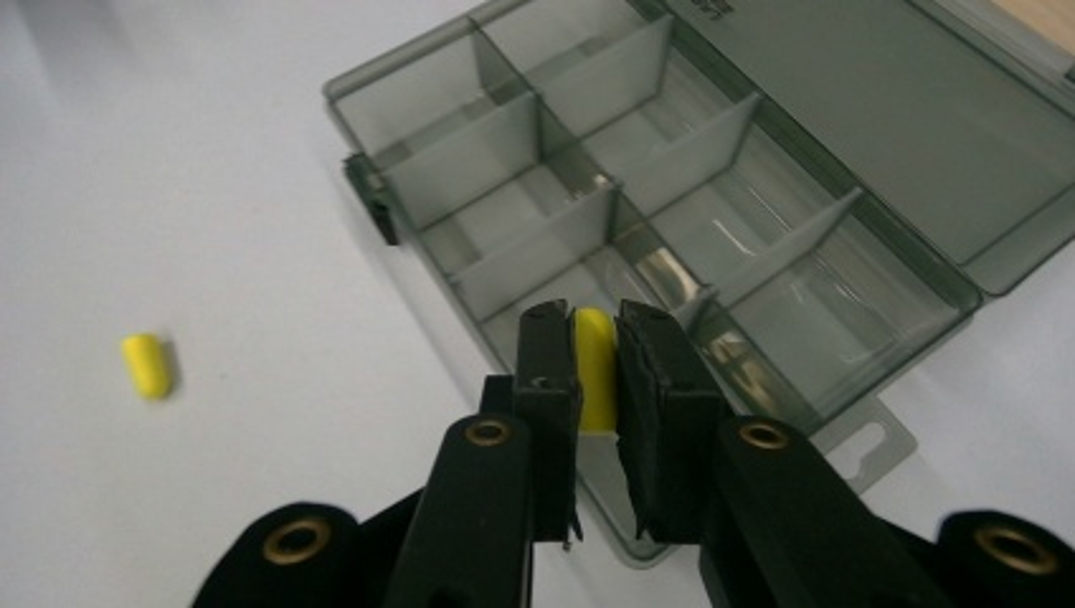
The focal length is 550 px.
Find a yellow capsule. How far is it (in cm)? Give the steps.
Position in the image: (143, 353)
Edge pixels: (137, 336), (158, 398)
Size in the image = √((158 - 137)² + (398 - 336)²) = 65 px
Physical size ≈ 2.5 cm
Depth = focal length × physical size / size in the image = 550 × 2.5 / 65 = 21.2 cm
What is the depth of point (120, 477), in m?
0.199
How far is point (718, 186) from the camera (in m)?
0.226
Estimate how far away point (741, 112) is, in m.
0.192
